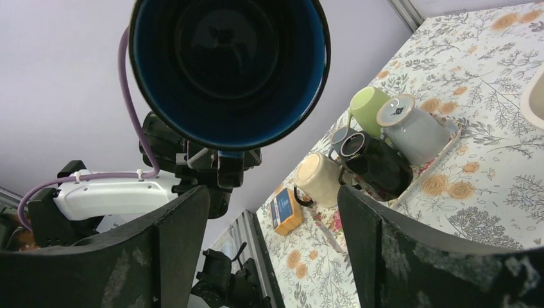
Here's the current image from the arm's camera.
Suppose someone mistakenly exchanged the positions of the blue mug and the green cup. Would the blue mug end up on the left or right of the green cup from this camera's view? right
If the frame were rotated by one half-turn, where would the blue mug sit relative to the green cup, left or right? right
